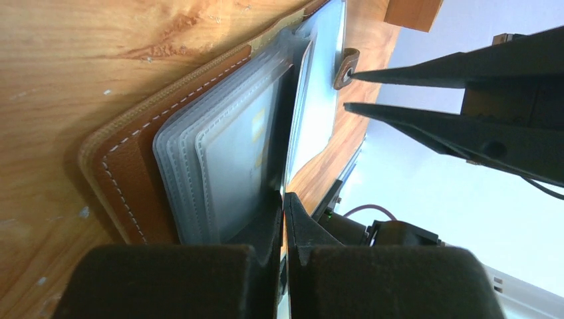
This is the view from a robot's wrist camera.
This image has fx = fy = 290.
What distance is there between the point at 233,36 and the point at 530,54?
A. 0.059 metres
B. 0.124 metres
B. 0.124 metres
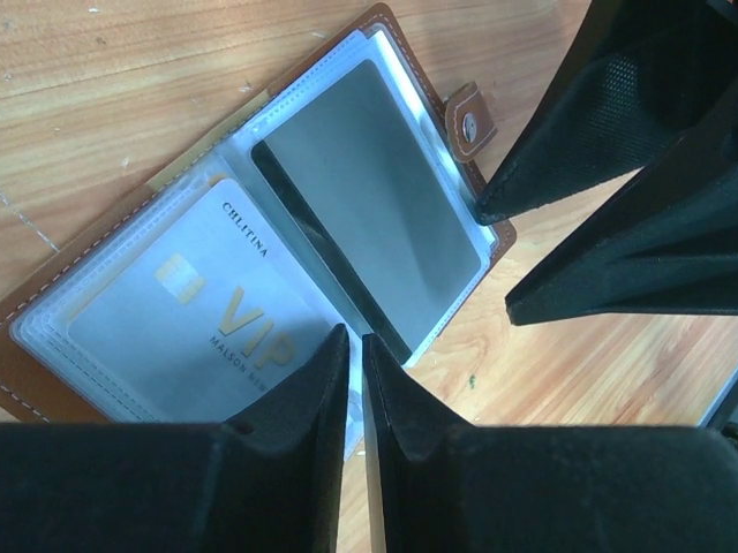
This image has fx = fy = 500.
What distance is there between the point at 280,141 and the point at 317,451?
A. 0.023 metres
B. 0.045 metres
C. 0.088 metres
C. 0.088 metres
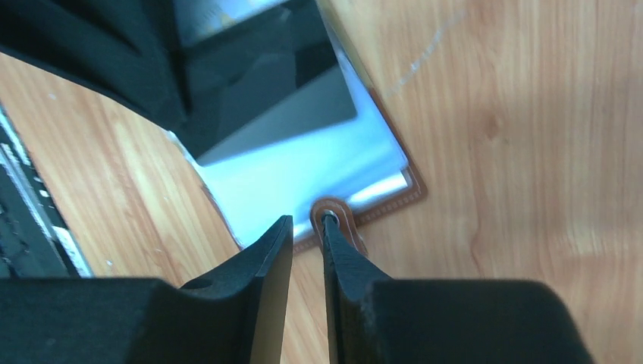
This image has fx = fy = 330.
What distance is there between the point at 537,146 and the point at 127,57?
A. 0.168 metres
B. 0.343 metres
A. 0.168 metres
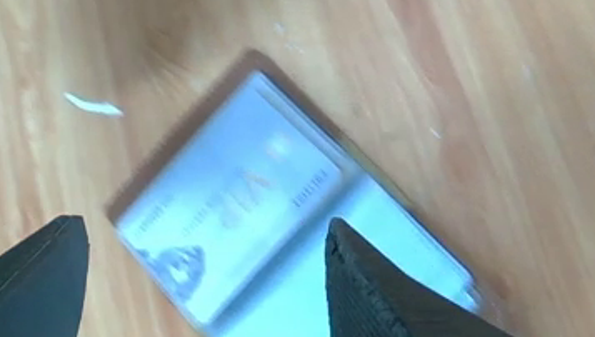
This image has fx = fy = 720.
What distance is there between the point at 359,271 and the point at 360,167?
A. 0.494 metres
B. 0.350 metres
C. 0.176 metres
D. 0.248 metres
C. 0.176 metres
